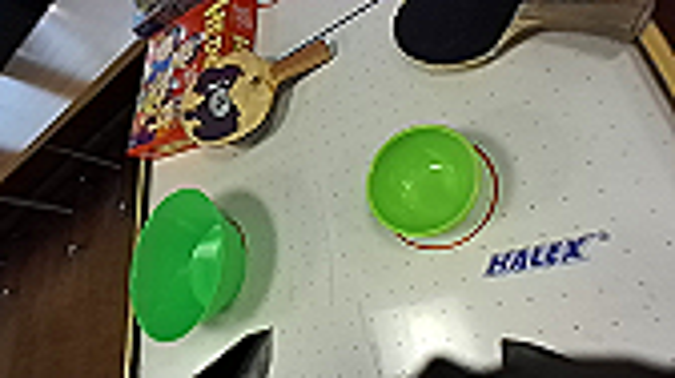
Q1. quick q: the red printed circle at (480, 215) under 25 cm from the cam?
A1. no

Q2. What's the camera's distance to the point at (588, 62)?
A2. Maybe 0.332 m.

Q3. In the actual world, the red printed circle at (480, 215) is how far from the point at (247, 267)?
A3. About 0.331 m.

